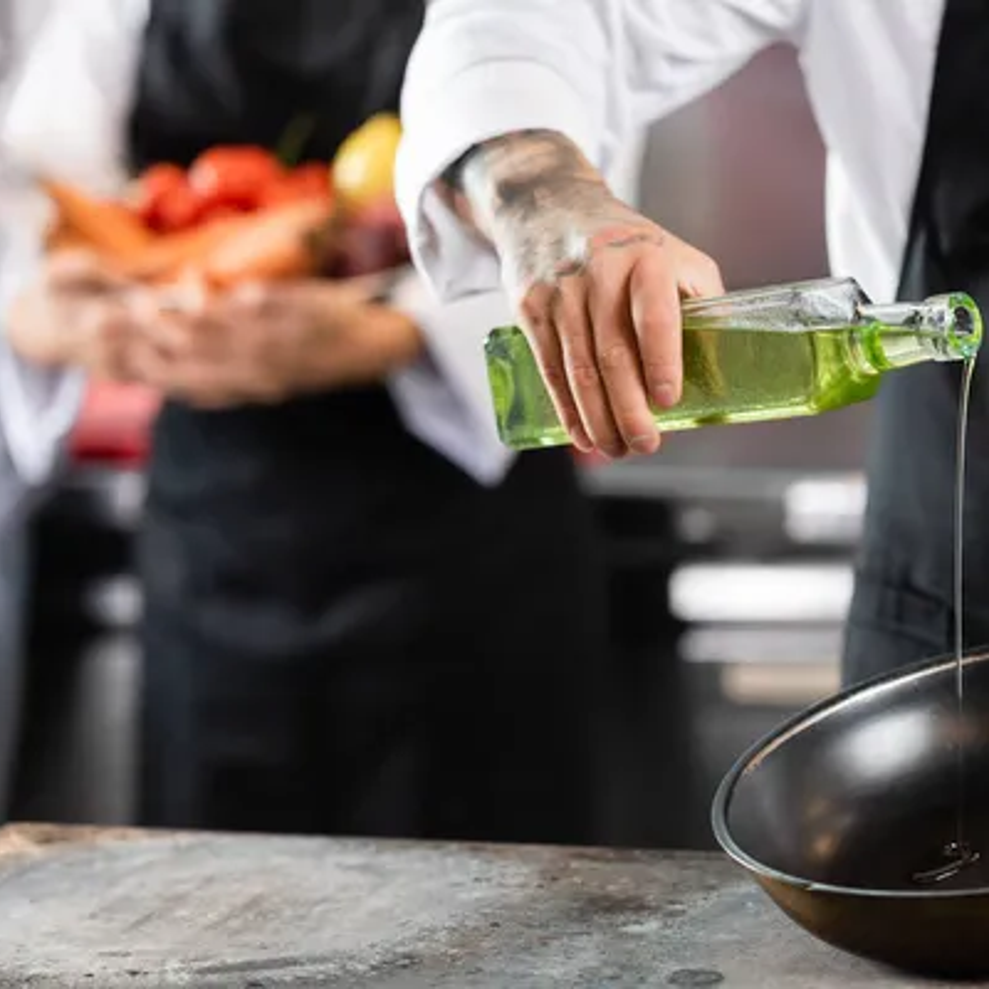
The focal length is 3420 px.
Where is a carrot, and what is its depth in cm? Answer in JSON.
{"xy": [270, 246], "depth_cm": 238.8}
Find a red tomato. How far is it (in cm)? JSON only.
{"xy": [233, 174], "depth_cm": 243.3}
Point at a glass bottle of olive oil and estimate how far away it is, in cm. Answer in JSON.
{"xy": [757, 354], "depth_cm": 157.6}
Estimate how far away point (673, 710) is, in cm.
271.1
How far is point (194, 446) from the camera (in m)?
2.46
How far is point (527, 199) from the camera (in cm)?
167.8
